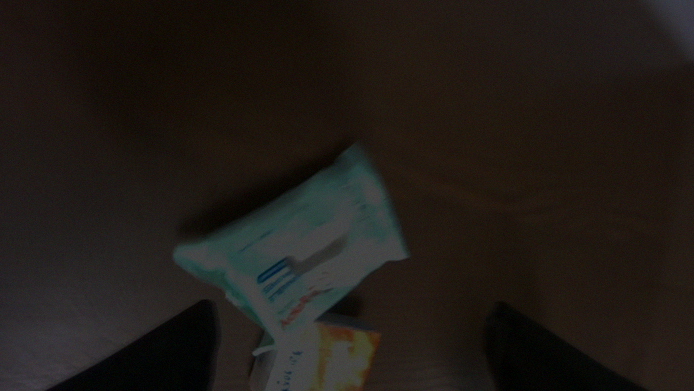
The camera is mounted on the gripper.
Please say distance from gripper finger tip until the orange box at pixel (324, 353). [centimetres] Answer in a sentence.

Distance from the claw tips to the orange box at pixel (324, 353) is estimated at 13 centimetres.

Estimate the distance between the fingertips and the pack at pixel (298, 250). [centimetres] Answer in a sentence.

The gap between the jaw tips and the pack at pixel (298, 250) is about 10 centimetres.

